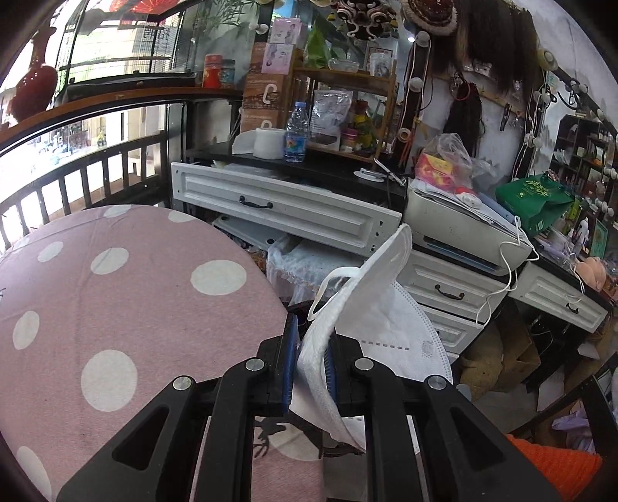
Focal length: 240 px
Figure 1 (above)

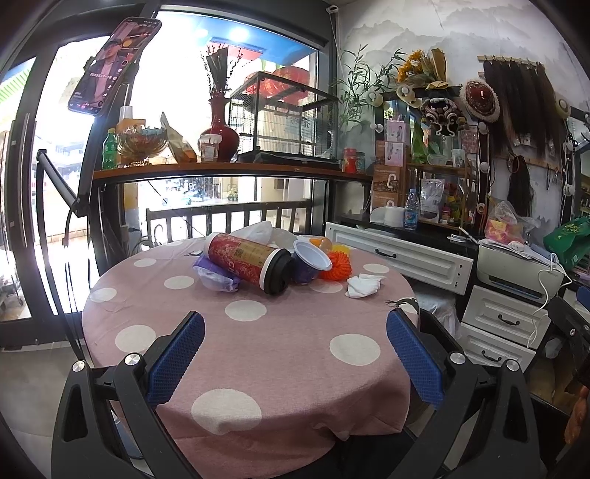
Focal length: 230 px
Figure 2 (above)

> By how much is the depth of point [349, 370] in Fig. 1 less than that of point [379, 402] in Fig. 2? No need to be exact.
15 cm
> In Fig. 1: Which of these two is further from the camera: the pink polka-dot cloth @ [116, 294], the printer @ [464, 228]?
the printer
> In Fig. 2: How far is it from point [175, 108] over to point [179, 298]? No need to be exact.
123 cm
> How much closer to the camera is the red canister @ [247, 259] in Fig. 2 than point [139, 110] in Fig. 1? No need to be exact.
50 cm
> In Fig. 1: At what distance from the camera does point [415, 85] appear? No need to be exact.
63 cm
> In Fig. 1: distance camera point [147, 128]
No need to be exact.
102 cm
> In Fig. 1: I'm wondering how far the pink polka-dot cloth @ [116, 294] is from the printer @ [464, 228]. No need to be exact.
71 cm
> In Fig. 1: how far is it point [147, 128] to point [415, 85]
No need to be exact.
143 cm
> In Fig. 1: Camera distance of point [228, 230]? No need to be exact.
92 cm
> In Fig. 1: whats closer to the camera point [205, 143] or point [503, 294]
point [503, 294]
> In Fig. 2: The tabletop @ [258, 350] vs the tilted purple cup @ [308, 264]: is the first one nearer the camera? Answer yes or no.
yes
